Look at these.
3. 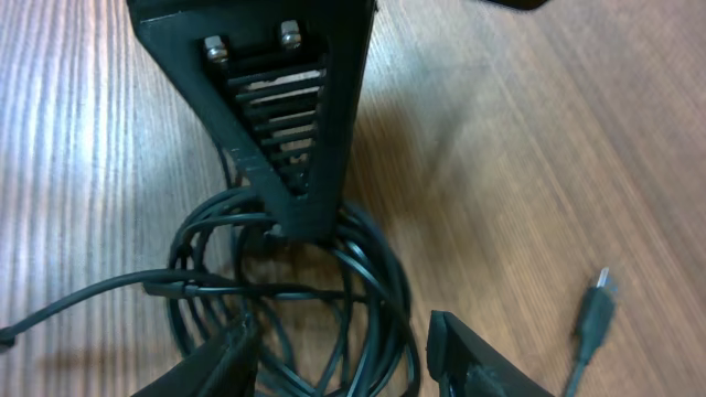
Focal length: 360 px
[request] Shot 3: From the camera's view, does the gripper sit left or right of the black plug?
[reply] left
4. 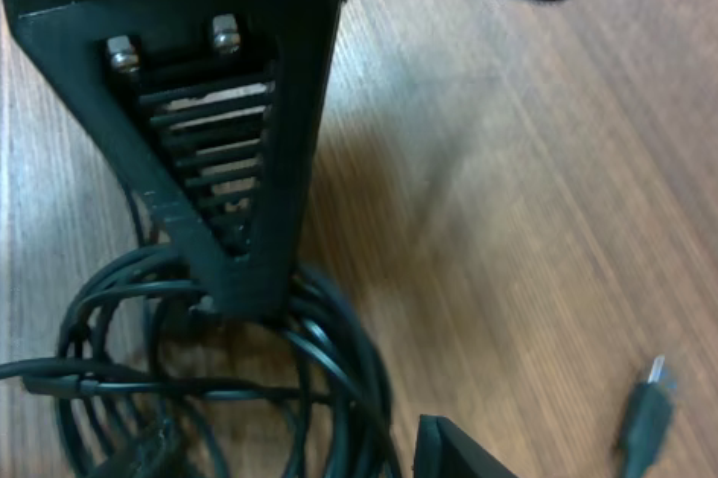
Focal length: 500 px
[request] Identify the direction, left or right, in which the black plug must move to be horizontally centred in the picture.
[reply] left
